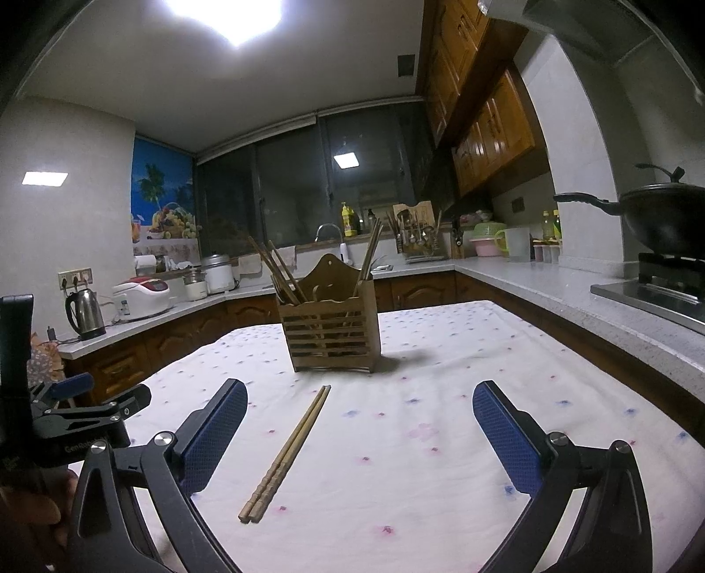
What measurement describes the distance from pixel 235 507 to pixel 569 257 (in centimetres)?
107.2

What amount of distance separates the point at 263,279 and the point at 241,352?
5.503ft

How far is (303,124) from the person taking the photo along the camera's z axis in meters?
1.999

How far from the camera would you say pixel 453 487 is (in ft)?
0.533

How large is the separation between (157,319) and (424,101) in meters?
2.474

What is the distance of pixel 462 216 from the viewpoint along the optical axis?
6.220 ft

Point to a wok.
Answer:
(661, 221)

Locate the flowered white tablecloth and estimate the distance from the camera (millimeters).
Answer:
[419, 441], 229 millimeters

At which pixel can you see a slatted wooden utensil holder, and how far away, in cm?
(333,329), 41.0 cm

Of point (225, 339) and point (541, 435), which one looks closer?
point (541, 435)

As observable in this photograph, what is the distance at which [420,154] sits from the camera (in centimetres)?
197.8

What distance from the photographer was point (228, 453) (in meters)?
0.232

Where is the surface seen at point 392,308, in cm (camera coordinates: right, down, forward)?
(19.2, 3.1, 149.7)

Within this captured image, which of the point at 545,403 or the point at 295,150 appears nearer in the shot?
the point at 545,403

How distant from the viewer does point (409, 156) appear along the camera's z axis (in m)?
1.996

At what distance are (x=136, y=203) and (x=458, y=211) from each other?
8.420ft

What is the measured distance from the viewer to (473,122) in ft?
4.022

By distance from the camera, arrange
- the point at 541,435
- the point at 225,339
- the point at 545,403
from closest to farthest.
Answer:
the point at 541,435, the point at 545,403, the point at 225,339

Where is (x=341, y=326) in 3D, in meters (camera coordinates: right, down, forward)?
(-0.025, 0.036, 0.405)

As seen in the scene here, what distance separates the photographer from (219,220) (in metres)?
2.299
